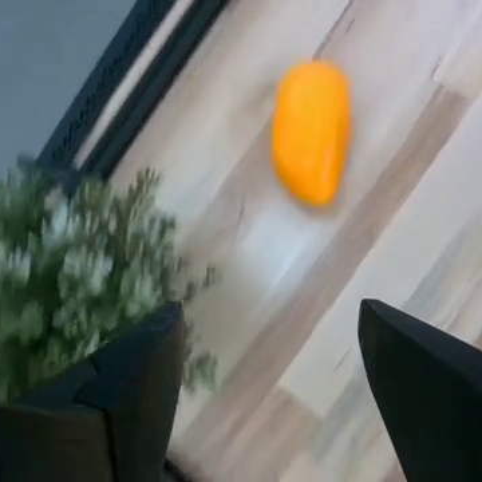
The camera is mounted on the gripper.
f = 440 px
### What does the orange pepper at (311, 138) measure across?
About 57 millimeters

